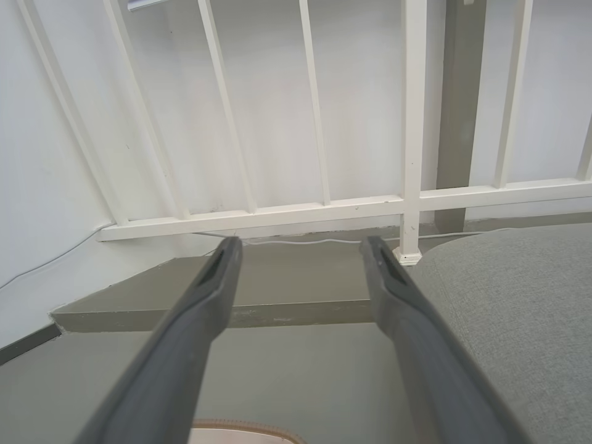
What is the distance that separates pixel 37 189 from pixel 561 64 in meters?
1.351

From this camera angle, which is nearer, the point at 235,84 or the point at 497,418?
the point at 497,418

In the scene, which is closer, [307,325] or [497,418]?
[497,418]

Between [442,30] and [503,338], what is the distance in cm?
80.6

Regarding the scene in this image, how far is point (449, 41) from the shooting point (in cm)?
76.0

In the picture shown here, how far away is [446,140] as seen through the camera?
33.92 inches

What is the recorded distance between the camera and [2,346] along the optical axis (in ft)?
2.518

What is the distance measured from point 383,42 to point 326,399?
0.858 m

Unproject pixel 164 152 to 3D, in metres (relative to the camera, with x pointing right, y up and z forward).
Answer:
(-0.319, 0.169, 0.727)

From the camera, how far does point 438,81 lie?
828mm

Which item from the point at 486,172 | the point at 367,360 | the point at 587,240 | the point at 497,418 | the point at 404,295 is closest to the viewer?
the point at 497,418

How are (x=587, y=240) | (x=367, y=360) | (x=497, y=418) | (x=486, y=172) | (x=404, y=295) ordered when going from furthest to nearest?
(x=486, y=172)
(x=367, y=360)
(x=587, y=240)
(x=404, y=295)
(x=497, y=418)

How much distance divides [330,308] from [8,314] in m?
0.845

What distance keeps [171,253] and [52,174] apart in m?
0.402

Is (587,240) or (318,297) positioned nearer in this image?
(587,240)

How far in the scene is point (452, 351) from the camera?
6.4cm

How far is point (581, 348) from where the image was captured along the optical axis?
0.235 m

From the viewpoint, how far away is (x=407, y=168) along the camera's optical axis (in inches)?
27.06

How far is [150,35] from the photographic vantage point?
2.634 ft

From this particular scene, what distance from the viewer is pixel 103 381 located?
0.685 metres

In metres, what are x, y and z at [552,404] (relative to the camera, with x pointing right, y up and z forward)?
(0.186, -0.132, 0.212)

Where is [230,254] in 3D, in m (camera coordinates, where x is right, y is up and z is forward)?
(-0.021, -0.011, 0.100)

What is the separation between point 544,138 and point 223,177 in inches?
37.26
